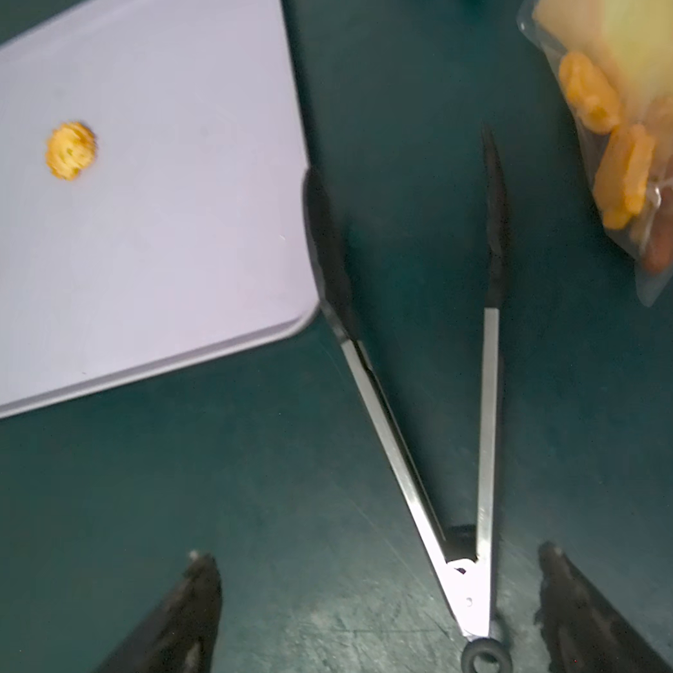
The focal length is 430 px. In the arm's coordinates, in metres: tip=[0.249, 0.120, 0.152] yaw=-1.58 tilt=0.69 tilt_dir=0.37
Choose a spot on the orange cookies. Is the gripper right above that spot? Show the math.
Orange cookies: pixel (70, 150)
Spot straight below the gripper: (457, 486)
Gap right in the picture ≈ -0.289 m
Gap up in the picture ≈ 0.219 m
Picture right, in the arm's axes = (cos(yaw), sin(yaw)) = (cos(-1.58), sin(-1.58)) = (-0.009, -1.000)
Picture up, in the arm's axes = (-sin(yaw), cos(yaw)) = (1.000, -0.009)
Move = gap right * picture right + gap up * picture up = -0.289 * (-0.009, -1.000) + 0.219 * (1.000, -0.009) = (0.222, 0.287) m
New position = tip + move = (0.249, 0.120) + (0.222, 0.287) = (0.471, 0.407) m
Distance to move = sqrt(0.222^2 + 0.287^2) = 0.363 m
Lined up (within 0.02 m)? 0.363 >= 0.02, so no
